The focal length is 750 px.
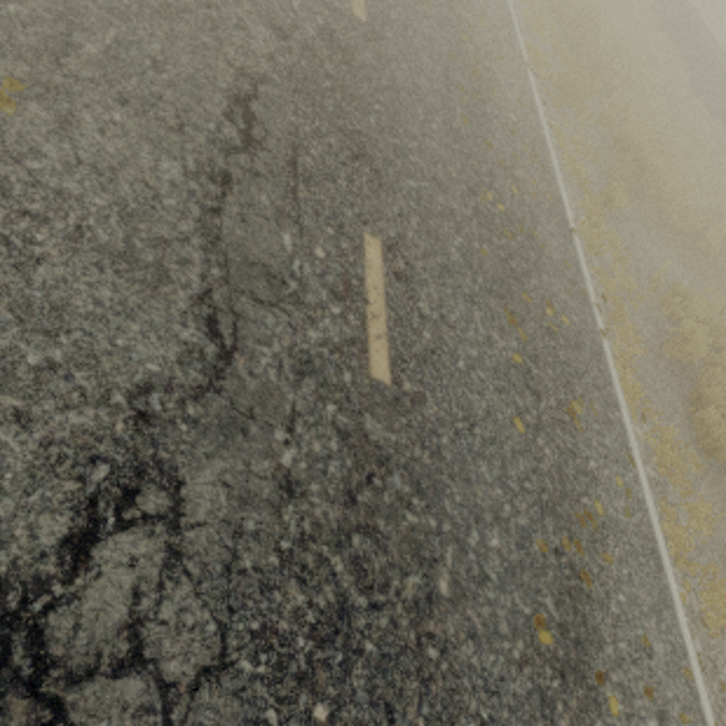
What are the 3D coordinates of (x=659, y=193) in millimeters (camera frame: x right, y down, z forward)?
(5879, -3334, 14203)

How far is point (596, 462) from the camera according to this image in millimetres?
6934

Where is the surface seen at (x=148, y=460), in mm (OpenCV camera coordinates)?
(-1044, 511, 4045)

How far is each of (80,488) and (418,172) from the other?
16.1 feet

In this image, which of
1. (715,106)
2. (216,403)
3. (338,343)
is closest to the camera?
(216,403)

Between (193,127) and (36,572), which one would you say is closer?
(36,572)

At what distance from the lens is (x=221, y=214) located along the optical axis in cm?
542

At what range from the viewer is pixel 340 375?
5249 millimetres

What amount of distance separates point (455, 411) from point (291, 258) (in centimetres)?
167

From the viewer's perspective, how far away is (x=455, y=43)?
33.8 ft

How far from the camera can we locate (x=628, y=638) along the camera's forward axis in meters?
5.76

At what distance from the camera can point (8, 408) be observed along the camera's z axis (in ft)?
12.5

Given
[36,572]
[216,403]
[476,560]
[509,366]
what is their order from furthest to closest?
[509,366], [476,560], [216,403], [36,572]

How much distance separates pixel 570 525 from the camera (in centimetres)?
605

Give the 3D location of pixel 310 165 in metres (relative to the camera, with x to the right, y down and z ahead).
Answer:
(-0.37, -1.59, 6.42)

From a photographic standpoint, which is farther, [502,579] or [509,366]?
[509,366]

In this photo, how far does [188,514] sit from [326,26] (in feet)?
18.9

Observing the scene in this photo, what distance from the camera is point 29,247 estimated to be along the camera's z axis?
439cm

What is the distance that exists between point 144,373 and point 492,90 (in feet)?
25.4

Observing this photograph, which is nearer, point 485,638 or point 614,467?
point 485,638

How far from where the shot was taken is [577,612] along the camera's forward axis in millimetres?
5485

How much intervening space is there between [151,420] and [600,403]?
505 cm

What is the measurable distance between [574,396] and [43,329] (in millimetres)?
4935
